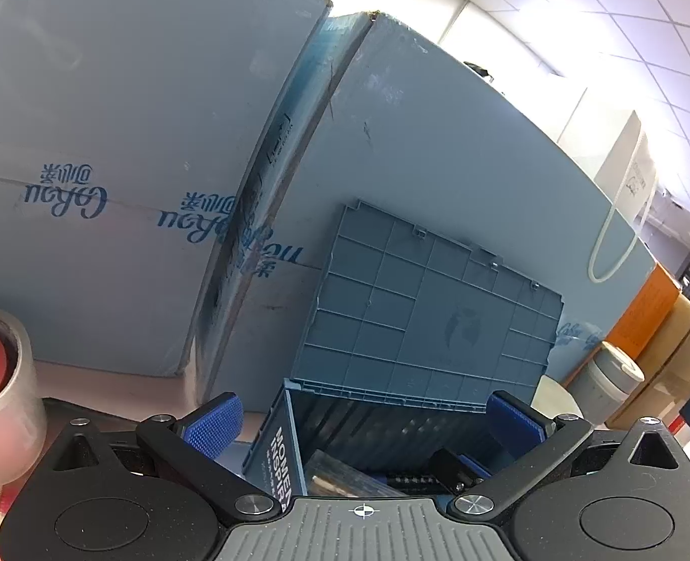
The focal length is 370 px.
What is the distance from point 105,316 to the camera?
0.683ft

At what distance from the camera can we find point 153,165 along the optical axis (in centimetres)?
17.1

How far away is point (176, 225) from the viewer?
195 millimetres

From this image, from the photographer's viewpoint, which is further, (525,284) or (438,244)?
(525,284)

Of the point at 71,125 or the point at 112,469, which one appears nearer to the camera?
the point at 112,469

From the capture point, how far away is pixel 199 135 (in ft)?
0.559

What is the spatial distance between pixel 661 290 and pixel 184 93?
66.2cm

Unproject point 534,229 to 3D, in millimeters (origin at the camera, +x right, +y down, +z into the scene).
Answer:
(136, -38, 245)

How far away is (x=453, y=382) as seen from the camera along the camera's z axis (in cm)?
23.1

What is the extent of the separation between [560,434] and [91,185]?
0.227m

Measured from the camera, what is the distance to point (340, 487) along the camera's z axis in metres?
0.202

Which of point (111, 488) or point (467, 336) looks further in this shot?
point (467, 336)

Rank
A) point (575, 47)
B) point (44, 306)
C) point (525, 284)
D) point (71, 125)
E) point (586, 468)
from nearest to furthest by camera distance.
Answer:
1. point (586, 468)
2. point (71, 125)
3. point (44, 306)
4. point (525, 284)
5. point (575, 47)

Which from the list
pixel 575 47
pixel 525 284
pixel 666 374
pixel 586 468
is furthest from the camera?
pixel 575 47

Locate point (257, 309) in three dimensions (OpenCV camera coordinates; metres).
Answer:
(-0.051, 0.017, 0.214)

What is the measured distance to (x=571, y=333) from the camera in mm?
359

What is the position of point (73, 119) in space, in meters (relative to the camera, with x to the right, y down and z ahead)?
(-0.137, -0.082, 0.138)

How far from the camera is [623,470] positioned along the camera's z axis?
0.056 meters

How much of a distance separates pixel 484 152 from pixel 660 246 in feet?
23.209

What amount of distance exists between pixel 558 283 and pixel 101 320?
0.358m

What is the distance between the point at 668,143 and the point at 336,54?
15.669ft

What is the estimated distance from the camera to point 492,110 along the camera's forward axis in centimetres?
18.4

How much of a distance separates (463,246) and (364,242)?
0.219ft
